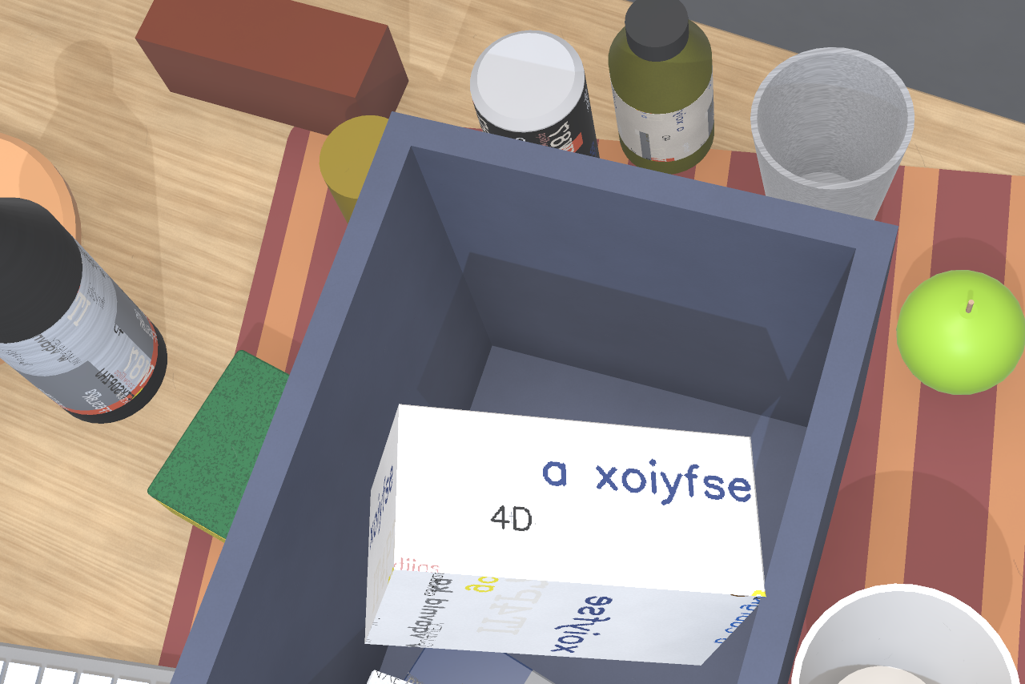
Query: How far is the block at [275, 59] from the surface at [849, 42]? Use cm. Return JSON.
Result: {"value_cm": 68.5}
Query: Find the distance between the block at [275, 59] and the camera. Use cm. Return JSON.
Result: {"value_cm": 83.2}
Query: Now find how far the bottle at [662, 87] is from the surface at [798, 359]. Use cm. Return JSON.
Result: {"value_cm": 15.7}
